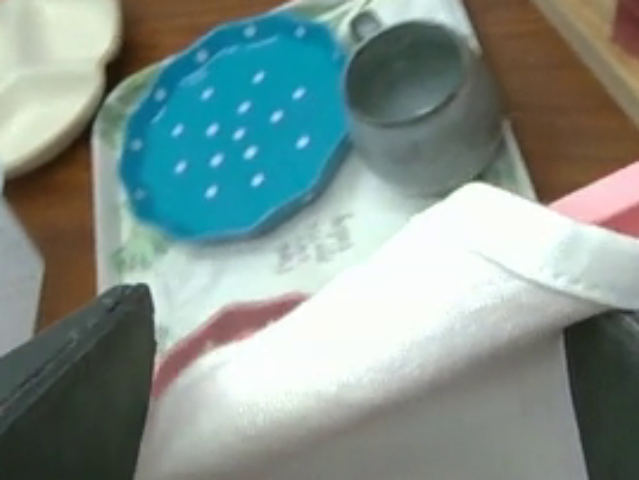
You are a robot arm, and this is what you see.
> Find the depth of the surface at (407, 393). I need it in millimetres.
Approximately 130 mm
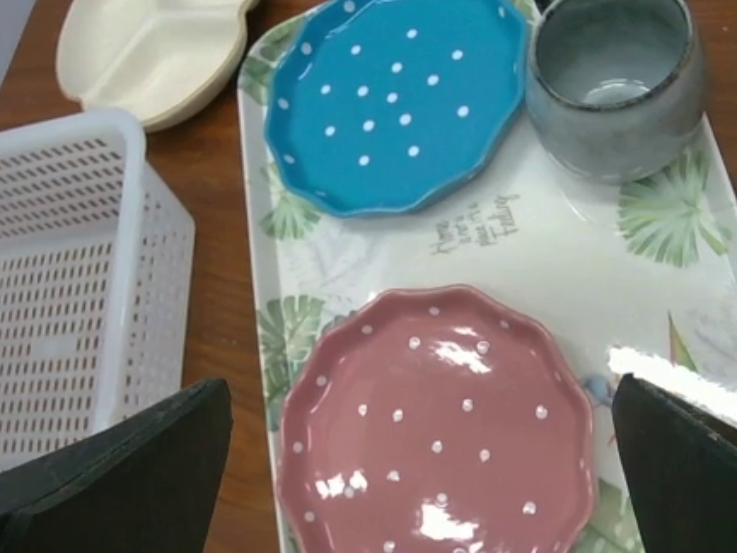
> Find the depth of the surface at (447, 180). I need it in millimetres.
Approximately 420 mm
